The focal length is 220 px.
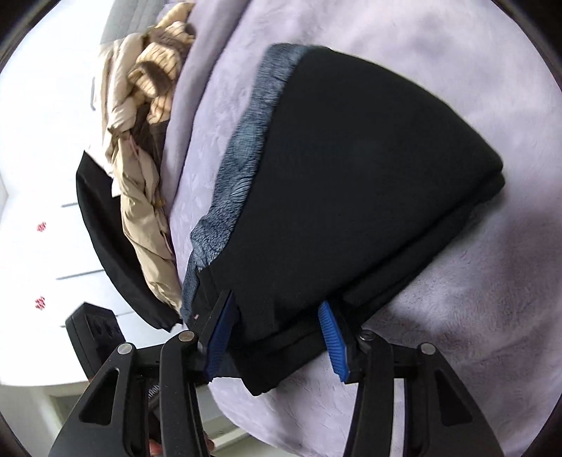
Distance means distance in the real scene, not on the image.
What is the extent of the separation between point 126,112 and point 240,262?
17.32 inches

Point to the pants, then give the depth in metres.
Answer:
(351, 193), 0.100 metres

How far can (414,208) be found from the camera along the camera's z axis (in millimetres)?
78

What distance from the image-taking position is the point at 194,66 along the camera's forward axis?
22.3 centimetres

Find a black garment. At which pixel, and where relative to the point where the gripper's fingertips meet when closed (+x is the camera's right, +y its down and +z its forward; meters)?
[105, 229], offset (-0.433, -0.061, 0.292)

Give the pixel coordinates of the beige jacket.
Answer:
[141,211]

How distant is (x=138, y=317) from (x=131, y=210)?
44.81 inches

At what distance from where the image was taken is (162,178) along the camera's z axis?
1.414ft

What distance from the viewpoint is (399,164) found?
7.9cm

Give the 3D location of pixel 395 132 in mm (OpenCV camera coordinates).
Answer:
(53, -47, 77)

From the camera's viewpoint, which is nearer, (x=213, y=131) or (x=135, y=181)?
(x=213, y=131)

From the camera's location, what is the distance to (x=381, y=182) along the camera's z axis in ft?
0.286

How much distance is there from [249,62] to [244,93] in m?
0.035

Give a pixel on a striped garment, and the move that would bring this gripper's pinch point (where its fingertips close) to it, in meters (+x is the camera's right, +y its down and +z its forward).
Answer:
[158,70], offset (-0.242, -0.380, 0.161)

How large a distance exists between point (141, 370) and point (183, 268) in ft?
1.269

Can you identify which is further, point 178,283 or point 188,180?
point 178,283

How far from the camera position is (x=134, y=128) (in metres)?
0.368

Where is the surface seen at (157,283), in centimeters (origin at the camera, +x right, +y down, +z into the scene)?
(-27.8, 10.4, 44.2)

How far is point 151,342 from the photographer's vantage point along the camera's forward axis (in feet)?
3.594

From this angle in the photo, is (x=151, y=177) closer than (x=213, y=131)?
No

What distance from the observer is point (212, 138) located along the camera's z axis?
0.777ft
